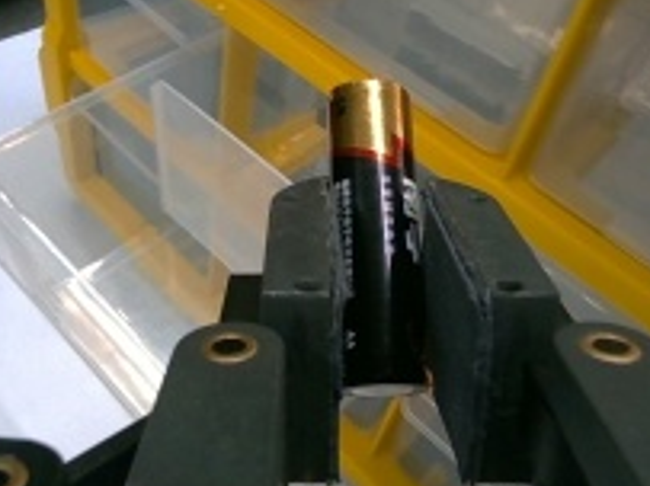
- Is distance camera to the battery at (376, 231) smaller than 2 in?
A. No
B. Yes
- A. No
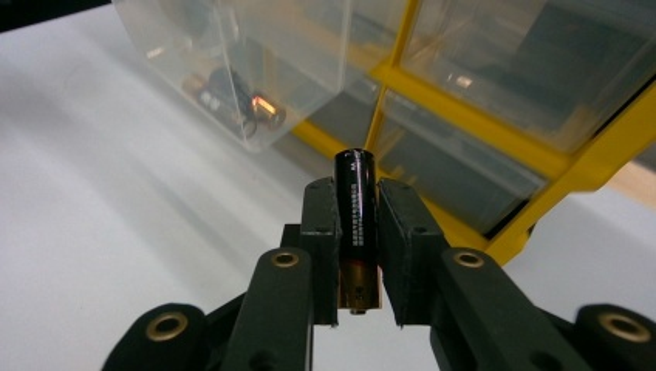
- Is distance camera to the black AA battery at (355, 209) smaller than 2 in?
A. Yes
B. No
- B. No
